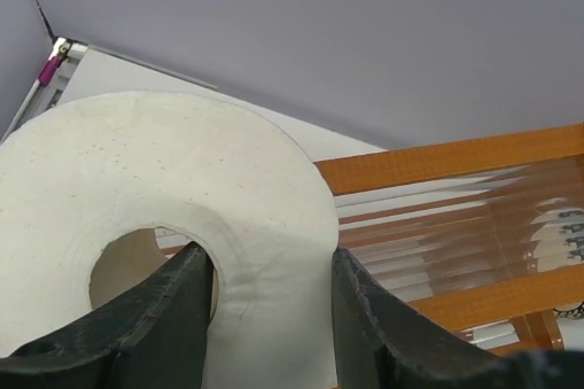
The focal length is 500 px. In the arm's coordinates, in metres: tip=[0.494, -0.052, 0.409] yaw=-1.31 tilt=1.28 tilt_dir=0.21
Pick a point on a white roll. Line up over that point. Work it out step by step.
White roll: at (126, 163)
Spot straight below the gripper: (270, 255)
Offset right in the image ≈ -0.041 m
Offset up in the image ≈ 0.016 m
Image right, in the arm's axes = (cos(yaw), sin(yaw)) = (cos(-1.31), sin(-1.31)) = (0.258, -0.966)
Image up, in the arm's axes = (-sin(yaw), cos(yaw)) = (0.966, 0.258)
Move = offset right × image right + offset up × image up = -0.041 × (0.258, -0.966) + 0.016 × (0.966, 0.258) = (0.005, 0.044) m
Target = tip + move = (0.494, -0.052) + (0.005, 0.044) = (0.499, -0.008) m
Distance to move = √(0.005² + 0.044²) = 0.044 m
Lined up to begin with (within 0.02 m)? 0.044 ≥ 0.02, so no
